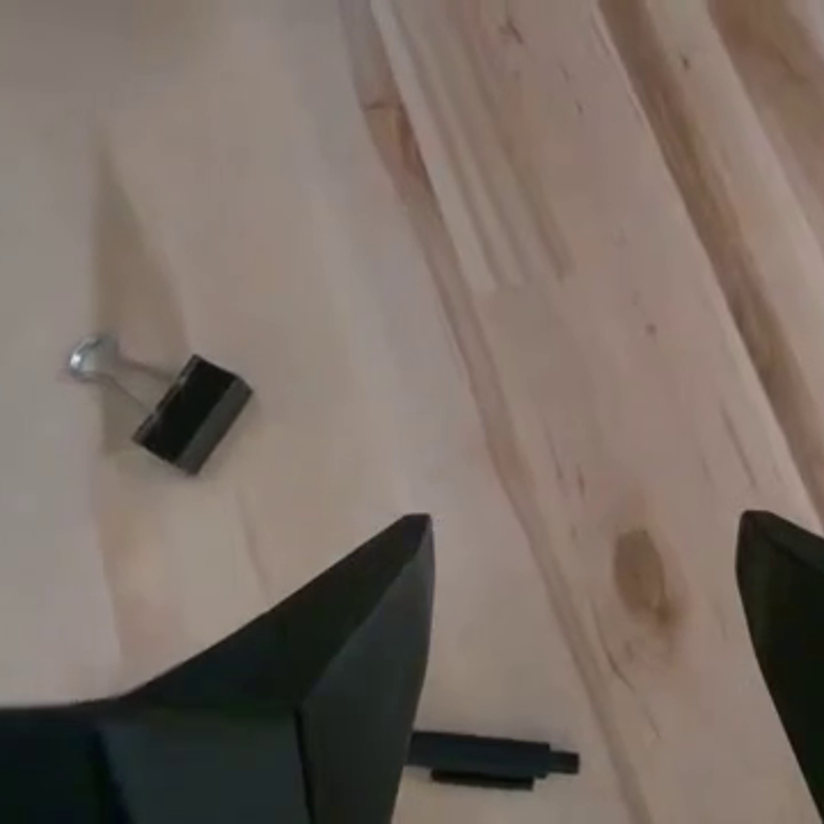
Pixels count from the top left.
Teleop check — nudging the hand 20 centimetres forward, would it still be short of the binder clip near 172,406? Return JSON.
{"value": false}
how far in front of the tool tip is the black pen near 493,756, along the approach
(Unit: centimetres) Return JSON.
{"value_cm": 6.9}
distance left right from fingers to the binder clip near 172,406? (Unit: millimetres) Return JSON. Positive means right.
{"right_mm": -117}
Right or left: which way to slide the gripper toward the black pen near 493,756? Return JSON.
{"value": "left"}
